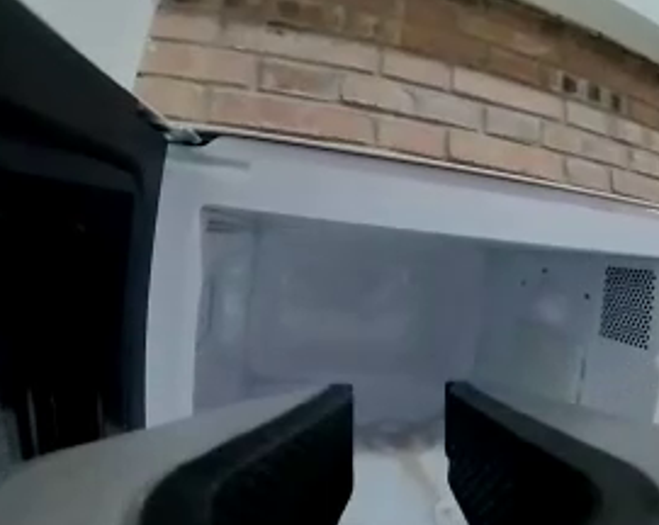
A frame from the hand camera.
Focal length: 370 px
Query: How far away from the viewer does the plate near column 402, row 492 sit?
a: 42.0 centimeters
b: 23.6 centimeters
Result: b
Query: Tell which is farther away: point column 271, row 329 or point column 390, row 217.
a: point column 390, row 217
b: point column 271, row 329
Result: b
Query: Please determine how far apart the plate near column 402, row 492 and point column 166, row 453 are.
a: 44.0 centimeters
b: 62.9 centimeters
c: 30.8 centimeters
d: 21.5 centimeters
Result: d
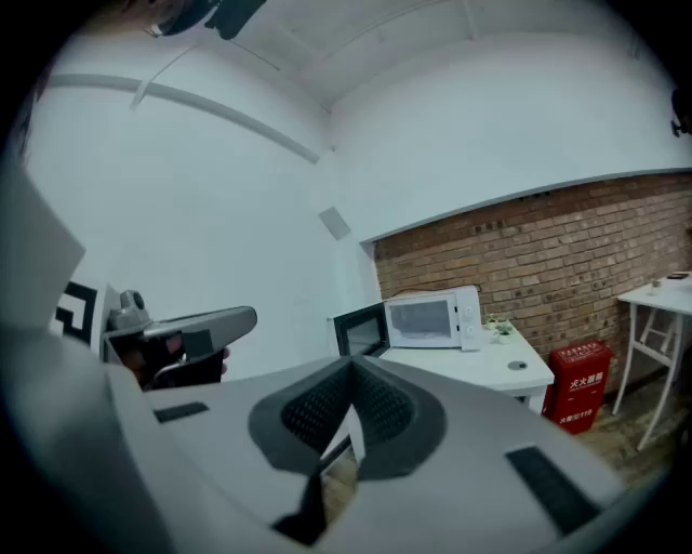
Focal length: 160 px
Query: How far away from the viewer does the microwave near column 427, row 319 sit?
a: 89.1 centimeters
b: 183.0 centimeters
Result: a
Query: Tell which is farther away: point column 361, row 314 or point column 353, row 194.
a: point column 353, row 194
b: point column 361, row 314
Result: a
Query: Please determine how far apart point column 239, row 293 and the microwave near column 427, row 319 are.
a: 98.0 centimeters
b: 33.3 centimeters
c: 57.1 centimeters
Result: a
